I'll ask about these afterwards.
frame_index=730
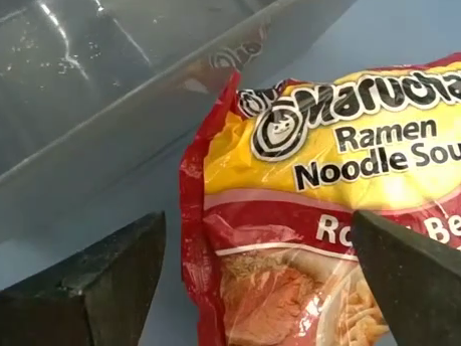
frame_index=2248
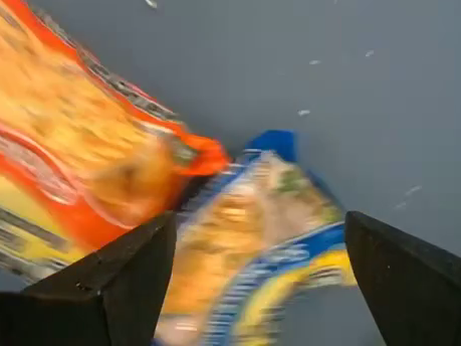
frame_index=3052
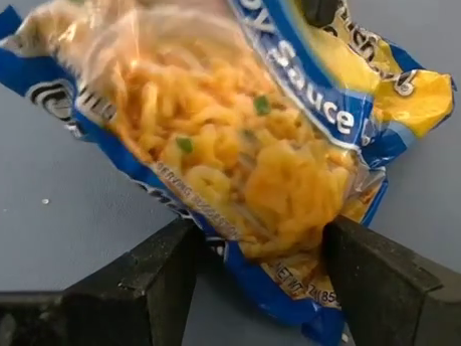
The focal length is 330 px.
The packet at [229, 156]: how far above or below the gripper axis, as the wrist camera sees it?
Nudge it 3.0 centimeters up.

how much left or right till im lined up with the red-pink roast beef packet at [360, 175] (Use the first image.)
Probably 2.9 centimeters to the right.

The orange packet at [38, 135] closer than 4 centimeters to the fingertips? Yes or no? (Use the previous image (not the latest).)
No.

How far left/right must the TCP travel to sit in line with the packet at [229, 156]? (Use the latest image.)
Probably 1.1 centimeters to the left.

